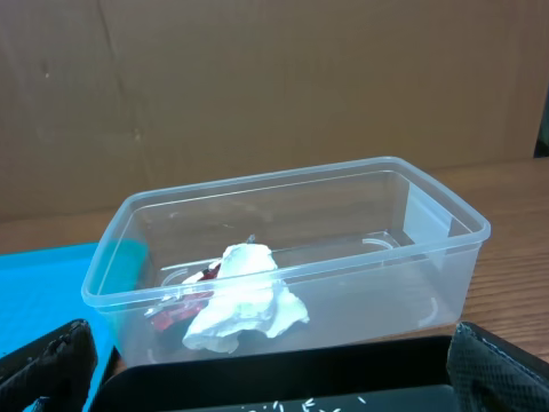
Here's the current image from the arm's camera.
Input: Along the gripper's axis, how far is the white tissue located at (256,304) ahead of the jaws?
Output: Around 15.5 cm to go.
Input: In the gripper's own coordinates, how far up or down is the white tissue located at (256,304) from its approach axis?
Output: It's 11.7 cm down in the gripper's frame.
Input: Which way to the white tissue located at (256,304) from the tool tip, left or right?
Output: Left.
